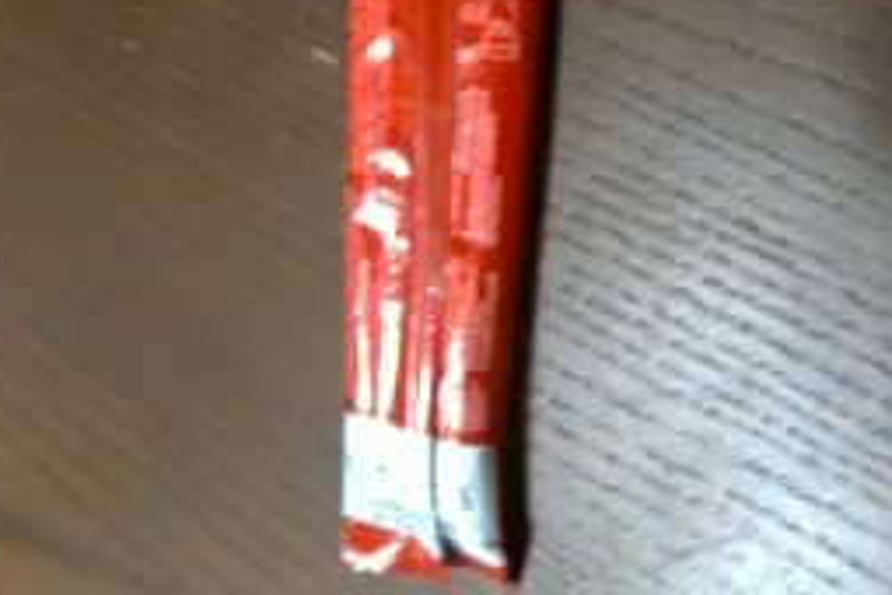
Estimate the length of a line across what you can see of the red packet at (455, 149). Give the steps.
Physical span ~ 2.8 cm
Edge pixels: (352, 143), (530, 155)
Apparent span = sqrt((530 - 352)**2 + (155 - 143)**2) = 178 px
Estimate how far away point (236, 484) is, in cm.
22.7
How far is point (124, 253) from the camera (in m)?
0.220
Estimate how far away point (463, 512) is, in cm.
18.9
